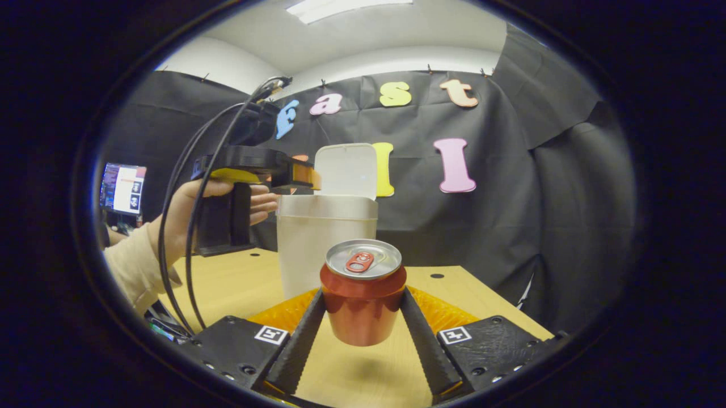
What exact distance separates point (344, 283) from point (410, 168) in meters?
0.776

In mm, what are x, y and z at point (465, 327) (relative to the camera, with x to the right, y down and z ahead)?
(51, 68, 62)

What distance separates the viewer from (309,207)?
326mm

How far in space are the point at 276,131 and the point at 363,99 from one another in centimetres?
64.7

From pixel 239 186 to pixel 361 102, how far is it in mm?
1041

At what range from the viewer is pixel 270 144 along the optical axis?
1.048m

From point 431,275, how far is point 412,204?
0.356 m

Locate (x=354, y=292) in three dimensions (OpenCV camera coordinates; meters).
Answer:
(-0.007, 0.058, 0.102)

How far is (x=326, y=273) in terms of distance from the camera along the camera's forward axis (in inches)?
4.56

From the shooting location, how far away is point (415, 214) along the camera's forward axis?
0.769 meters

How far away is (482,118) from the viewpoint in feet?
2.212

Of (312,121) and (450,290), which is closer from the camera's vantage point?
(450,290)

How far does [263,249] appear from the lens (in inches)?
37.47

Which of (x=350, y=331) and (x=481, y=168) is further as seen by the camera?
(x=481, y=168)

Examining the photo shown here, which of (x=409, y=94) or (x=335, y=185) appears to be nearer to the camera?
(x=335, y=185)

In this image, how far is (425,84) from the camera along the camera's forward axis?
810 millimetres

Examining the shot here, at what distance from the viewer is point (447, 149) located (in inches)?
29.04

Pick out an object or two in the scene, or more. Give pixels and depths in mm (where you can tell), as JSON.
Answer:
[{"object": "desktop", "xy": [351, 374]}, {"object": "pop can", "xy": [363, 298], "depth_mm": 101}]
